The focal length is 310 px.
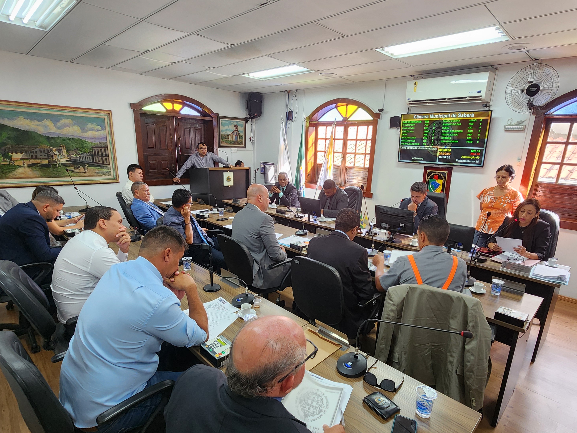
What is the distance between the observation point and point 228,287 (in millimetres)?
2228

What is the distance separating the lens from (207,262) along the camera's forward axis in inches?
151

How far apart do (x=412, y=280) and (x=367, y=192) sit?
4.07 meters

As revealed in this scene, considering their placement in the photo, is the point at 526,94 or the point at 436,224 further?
the point at 526,94

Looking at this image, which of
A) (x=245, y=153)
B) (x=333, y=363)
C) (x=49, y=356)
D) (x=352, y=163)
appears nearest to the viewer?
(x=333, y=363)

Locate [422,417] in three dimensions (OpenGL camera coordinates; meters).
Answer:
(0.52, -0.78, -1.12)

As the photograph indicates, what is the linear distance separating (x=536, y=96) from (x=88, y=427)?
5.29 meters

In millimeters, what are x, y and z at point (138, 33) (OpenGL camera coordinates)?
(-1624, 1982, -3627)

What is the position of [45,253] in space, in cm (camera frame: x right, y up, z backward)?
(-200, -32, -263)

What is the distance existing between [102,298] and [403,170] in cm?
500

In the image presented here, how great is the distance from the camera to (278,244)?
296 cm

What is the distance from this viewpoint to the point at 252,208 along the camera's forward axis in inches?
119

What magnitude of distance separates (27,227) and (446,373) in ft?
10.5

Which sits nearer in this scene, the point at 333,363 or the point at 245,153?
the point at 333,363

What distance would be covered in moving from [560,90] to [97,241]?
515 cm

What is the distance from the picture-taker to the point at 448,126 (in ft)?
15.3

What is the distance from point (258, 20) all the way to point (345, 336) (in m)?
2.91

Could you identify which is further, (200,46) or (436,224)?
(200,46)

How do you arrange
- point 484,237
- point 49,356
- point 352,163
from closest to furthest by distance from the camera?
point 49,356, point 484,237, point 352,163

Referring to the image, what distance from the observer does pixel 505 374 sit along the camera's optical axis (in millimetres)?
1868

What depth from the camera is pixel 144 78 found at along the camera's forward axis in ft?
19.7

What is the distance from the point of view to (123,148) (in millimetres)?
5968

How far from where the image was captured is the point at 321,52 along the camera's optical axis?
3945 mm
